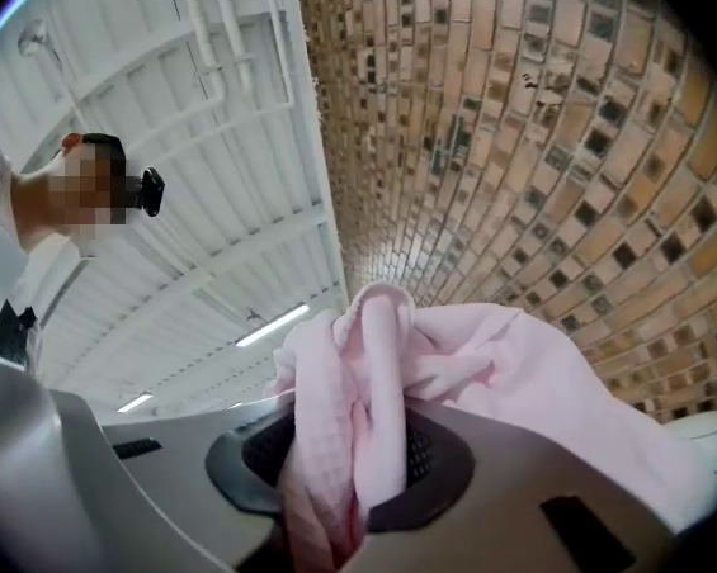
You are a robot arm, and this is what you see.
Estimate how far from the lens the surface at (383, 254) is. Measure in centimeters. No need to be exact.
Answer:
123
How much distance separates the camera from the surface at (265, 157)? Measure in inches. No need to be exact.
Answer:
52
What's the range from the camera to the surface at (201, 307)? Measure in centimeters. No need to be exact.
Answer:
202
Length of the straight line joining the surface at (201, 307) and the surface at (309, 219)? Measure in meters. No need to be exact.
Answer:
1.80
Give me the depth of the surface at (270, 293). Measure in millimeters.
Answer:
2625
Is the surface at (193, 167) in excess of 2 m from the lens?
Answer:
No.
